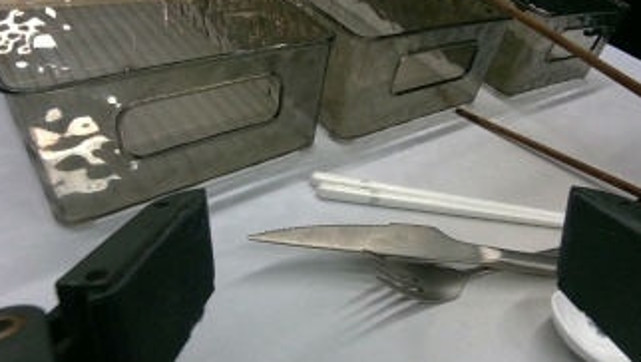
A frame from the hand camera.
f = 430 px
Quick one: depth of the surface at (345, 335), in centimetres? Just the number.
19.0
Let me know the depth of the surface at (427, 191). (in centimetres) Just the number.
26.3
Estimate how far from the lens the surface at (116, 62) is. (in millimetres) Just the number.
321
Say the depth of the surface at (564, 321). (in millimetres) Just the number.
188
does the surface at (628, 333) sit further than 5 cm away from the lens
Yep
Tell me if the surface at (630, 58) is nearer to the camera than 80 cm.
Yep
